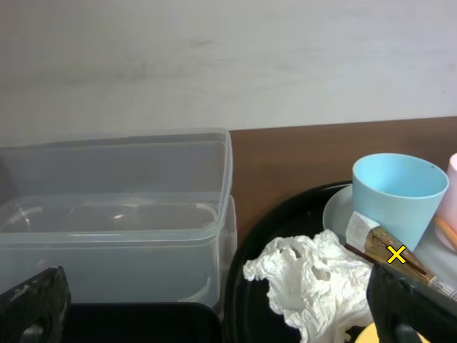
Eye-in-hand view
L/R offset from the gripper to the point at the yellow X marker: Right: 14 cm
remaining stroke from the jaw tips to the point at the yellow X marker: 13 cm
